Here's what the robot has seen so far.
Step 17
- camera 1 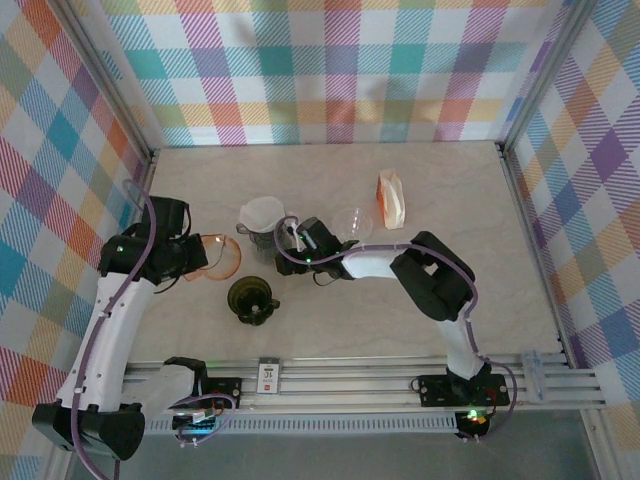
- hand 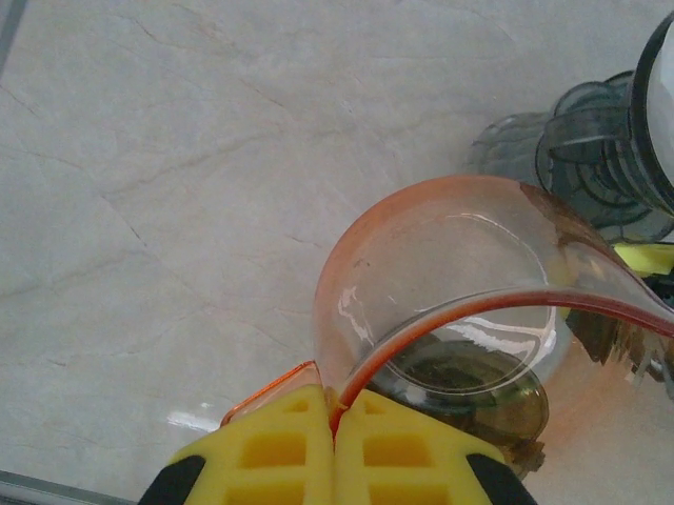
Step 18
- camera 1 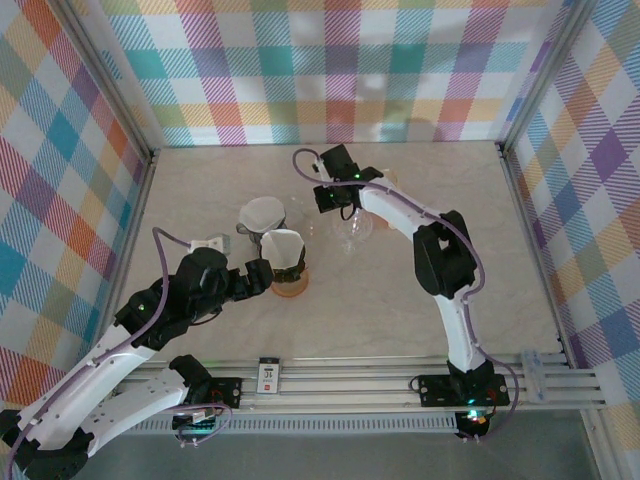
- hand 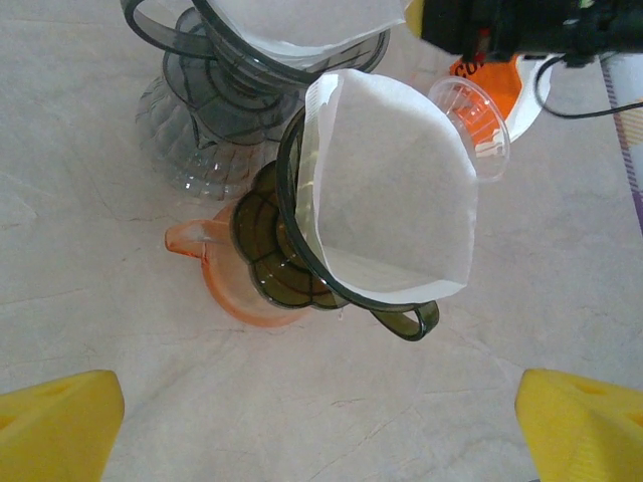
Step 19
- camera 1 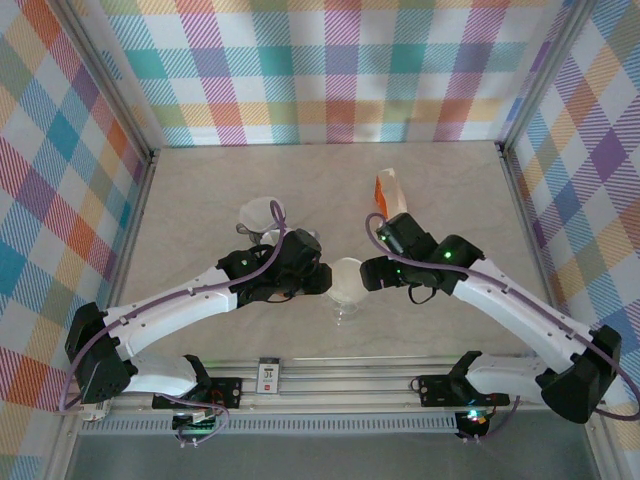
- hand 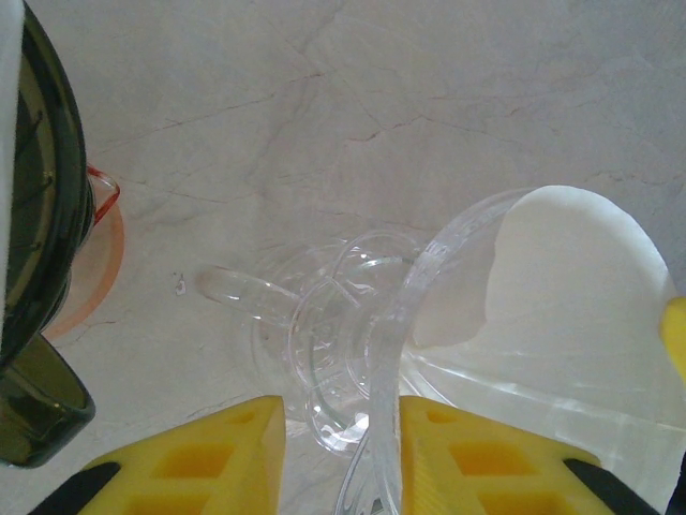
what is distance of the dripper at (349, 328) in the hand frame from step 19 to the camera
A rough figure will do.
Its depth is about 275 millimeters.

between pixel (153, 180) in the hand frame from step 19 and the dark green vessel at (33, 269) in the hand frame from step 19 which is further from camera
Pixel (153, 180) in the hand frame from step 19.

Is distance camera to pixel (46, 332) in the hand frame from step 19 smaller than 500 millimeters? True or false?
True

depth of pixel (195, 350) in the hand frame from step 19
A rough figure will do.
Pixel (195, 350) in the hand frame from step 19 sits about 235 millimeters away.

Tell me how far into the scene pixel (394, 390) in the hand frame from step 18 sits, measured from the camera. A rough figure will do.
350 millimeters.

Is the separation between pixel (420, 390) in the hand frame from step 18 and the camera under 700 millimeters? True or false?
True

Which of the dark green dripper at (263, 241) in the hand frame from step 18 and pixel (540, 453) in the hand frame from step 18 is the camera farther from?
It would be the dark green dripper at (263, 241) in the hand frame from step 18.

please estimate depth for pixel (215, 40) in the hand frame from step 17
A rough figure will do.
Somewhere near 307 millimeters.

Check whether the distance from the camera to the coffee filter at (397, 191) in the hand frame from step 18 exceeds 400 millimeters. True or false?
False

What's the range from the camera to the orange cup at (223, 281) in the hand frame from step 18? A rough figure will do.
The orange cup at (223, 281) in the hand frame from step 18 sits about 294 millimeters away.

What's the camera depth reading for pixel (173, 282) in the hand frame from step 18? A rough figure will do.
I'd estimate 285 millimeters.

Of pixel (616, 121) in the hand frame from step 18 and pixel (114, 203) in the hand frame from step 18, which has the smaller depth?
Pixel (114, 203) in the hand frame from step 18 is nearer.

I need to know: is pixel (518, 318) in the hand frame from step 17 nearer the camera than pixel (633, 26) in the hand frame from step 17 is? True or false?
True

